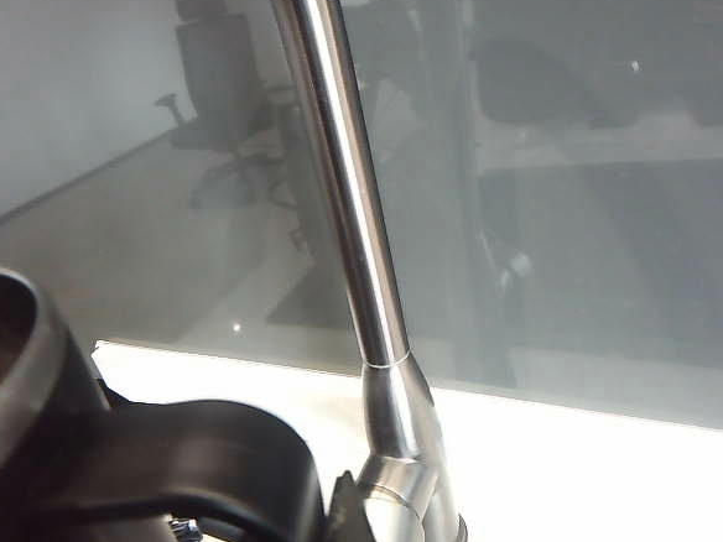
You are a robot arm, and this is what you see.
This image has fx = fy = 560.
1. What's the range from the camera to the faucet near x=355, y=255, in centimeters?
24.2 cm
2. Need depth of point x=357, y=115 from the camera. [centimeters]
21.7 cm
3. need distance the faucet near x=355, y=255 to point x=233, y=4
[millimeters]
151 mm
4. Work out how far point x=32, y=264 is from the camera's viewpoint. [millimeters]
483 mm
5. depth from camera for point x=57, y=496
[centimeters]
6.3 cm
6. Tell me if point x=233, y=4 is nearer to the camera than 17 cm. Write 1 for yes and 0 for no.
0
